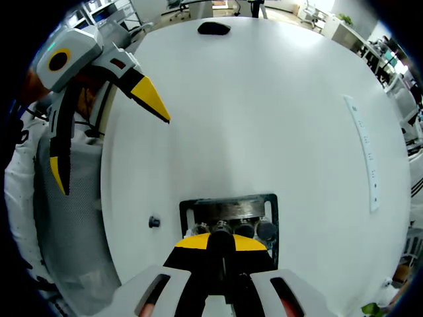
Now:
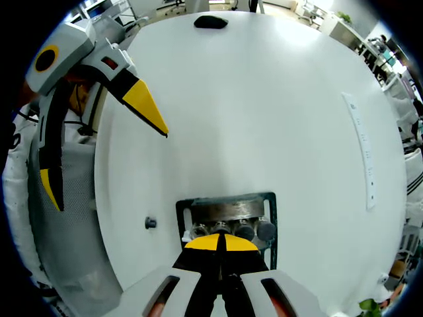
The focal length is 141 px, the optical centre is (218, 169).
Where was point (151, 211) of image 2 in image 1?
[155, 211]
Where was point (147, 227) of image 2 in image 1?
[150, 226]
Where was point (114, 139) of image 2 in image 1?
[120, 139]
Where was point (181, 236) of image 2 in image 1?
[183, 234]
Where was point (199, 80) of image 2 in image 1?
[203, 84]
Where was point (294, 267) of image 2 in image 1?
[295, 269]
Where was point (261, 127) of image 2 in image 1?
[263, 129]
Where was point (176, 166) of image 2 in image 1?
[180, 166]
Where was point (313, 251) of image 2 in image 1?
[315, 253]
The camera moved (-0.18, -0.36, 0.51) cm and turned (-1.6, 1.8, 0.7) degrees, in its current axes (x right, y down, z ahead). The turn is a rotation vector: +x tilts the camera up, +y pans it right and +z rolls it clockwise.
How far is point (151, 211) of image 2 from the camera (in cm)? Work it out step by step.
Same point in image 1: (155, 211)
Lens distortion: too large to triangulate
Estimated depth ~ 18.4 cm
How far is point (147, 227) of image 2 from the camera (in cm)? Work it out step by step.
Same point in image 1: (150, 226)
Lens distortion: too large to triangulate
Estimated depth ~ 17.1 cm
